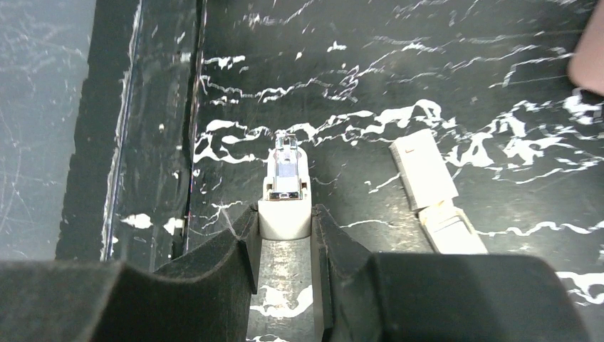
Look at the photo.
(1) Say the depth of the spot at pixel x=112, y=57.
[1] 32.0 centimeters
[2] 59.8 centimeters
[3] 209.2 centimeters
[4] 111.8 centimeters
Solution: [1]
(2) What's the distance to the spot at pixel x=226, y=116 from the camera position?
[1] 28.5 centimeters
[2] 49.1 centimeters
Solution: [1]
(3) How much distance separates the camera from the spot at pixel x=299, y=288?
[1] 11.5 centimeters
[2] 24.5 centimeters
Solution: [2]
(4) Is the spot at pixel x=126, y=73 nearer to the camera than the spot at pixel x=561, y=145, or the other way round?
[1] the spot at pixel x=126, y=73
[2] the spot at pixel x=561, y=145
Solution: [2]
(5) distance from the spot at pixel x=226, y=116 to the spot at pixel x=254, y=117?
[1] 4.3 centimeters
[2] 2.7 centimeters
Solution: [2]
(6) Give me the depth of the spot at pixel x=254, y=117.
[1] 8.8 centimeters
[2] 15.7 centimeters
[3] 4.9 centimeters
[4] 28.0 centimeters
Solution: [4]
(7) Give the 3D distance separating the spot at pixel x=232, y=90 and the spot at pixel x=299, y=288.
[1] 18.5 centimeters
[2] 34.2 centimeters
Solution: [1]
